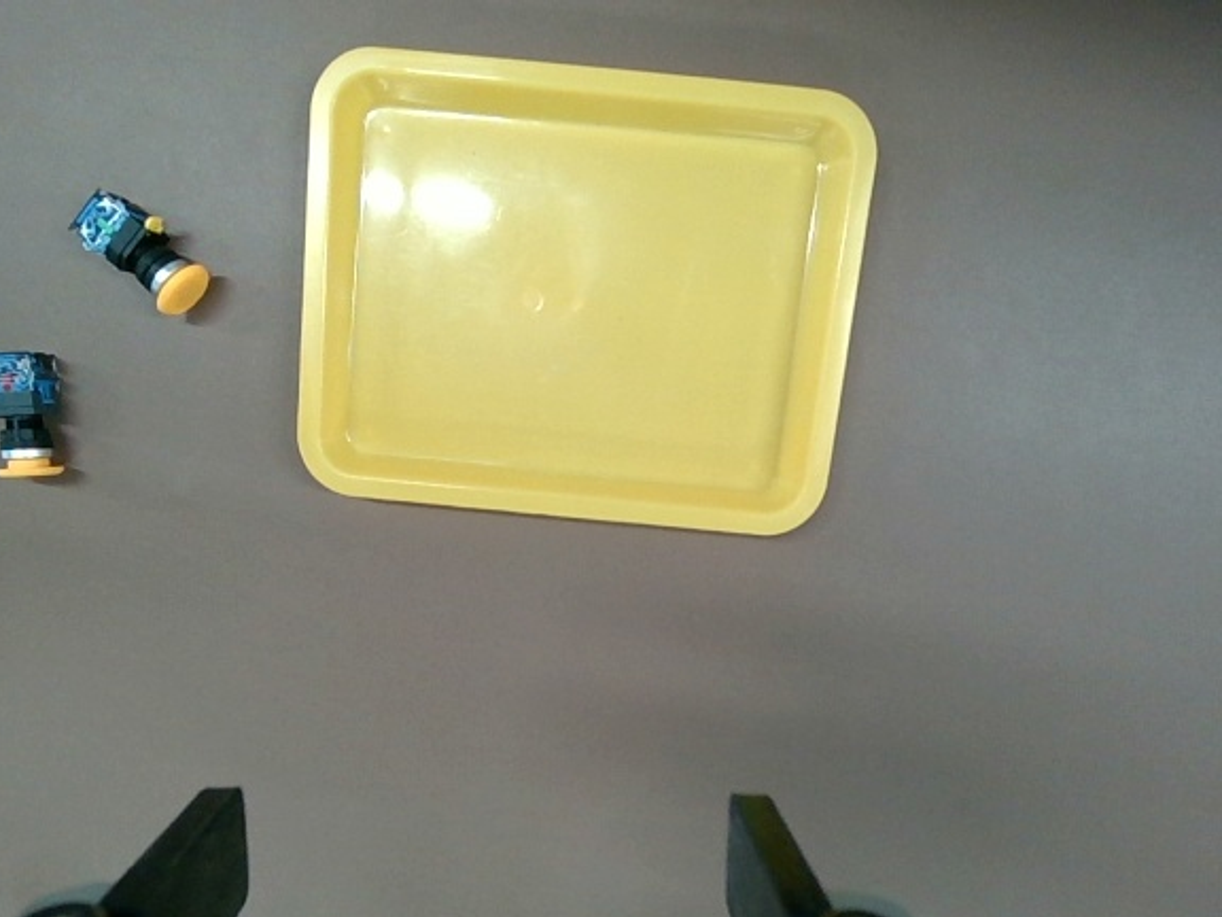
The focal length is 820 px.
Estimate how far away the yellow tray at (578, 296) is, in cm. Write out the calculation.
Real size ≈ 33.6 cm
Opposite edges: (306, 267), (851, 317)
Size in pixels = √((851 − 306)² + (317 − 267)²) = 547 px
Depth = focal length × real size ÷ size in pixels = 820 × 33.6 ÷ 547 = 50.4 cm
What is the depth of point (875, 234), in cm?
51.5
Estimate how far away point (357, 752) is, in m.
0.584
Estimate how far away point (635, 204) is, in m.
0.514
